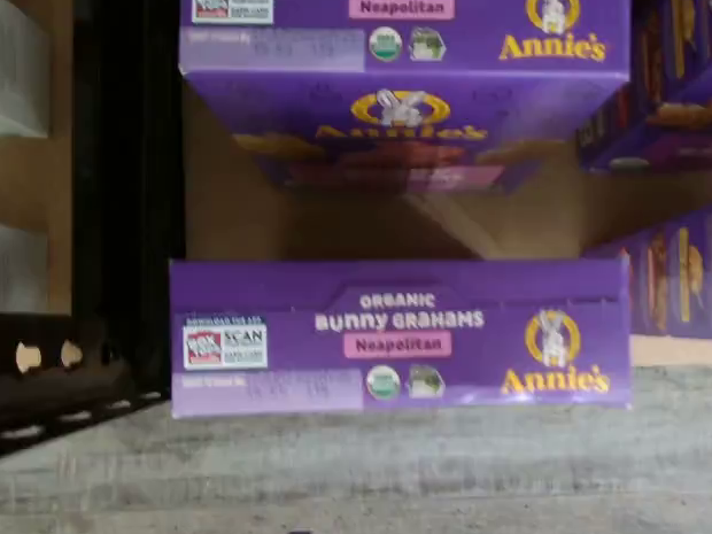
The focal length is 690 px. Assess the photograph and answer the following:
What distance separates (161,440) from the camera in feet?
1.578

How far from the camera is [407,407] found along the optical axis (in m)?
0.204

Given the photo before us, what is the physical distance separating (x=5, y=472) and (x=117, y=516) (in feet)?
0.281

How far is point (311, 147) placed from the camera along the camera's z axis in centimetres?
29.3

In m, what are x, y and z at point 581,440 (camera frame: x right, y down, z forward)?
(0.151, 0.116, 0.461)

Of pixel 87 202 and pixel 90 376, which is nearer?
pixel 90 376

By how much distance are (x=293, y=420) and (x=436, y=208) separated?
0.181 metres

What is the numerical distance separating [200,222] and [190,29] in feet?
0.698

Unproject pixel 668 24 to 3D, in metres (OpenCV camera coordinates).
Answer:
(0.123, -0.095, 0.273)

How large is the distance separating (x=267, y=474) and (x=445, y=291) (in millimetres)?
314

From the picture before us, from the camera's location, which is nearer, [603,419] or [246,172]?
[246,172]

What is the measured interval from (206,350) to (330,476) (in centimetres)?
29.0

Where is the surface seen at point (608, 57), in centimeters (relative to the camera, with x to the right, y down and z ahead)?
(7.6, -6.3, 20.9)

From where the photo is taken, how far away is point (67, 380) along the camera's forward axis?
0.275 meters

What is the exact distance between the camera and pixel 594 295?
202 mm

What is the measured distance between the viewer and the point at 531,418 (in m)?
0.465

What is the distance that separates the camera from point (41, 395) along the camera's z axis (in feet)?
0.837

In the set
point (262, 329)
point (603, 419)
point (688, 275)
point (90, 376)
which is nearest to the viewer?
point (262, 329)

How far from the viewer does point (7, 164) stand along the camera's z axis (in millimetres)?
424

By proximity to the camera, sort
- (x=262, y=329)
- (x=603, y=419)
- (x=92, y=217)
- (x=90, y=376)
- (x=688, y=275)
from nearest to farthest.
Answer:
(x=262, y=329)
(x=688, y=275)
(x=90, y=376)
(x=92, y=217)
(x=603, y=419)

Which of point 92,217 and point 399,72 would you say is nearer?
point 399,72

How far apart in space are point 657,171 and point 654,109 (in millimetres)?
116

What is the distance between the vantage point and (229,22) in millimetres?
211
